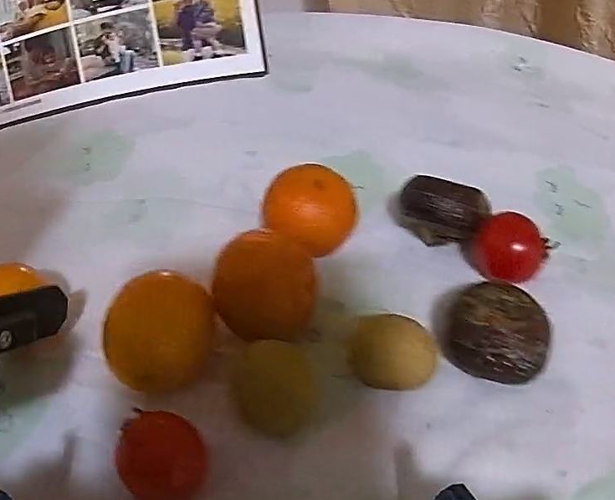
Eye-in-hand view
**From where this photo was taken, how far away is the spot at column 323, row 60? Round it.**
Roughly 16 in

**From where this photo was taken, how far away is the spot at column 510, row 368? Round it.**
Roughly 6 in

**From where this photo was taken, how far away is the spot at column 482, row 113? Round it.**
Roughly 13 in

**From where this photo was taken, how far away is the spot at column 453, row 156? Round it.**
Roughly 11 in

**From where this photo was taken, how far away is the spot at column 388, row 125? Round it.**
Roughly 12 in

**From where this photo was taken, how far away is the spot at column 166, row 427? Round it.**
Roughly 5 in

